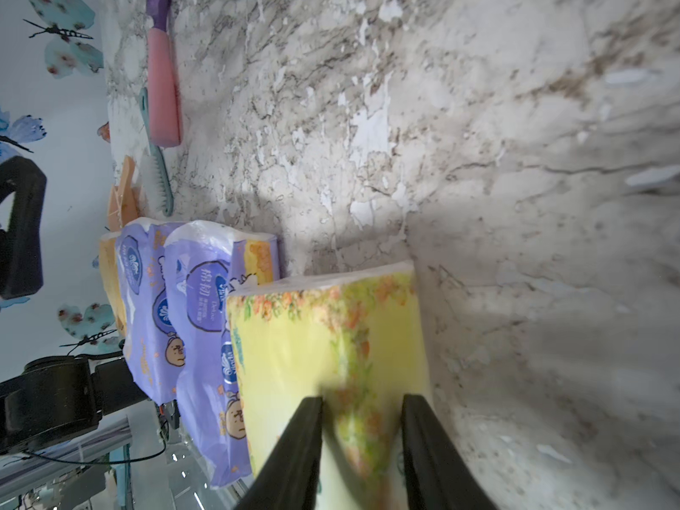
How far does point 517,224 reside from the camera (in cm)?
9.4

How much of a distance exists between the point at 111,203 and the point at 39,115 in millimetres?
216

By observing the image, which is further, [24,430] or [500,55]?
[24,430]

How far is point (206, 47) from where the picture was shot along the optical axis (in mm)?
245

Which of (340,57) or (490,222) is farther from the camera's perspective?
(340,57)

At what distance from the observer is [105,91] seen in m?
0.589

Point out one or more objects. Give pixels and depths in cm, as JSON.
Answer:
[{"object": "yellow floral pack", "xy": [297, 353], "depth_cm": 9.7}]

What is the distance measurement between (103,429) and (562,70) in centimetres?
86.1

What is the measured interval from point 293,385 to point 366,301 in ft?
0.131

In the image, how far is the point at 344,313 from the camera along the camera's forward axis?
8.3 cm

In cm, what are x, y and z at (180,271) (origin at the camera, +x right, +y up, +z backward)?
(-10.6, -1.0, -19.7)

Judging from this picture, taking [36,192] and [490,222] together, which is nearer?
[490,222]

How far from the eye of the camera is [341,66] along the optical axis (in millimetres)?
142

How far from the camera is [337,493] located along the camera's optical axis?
87 mm

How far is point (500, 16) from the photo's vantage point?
0.092 meters

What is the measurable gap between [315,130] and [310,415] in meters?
0.133

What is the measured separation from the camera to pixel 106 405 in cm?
37.3

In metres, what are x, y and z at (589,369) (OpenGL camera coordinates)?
(0.077, -0.033, -0.084)
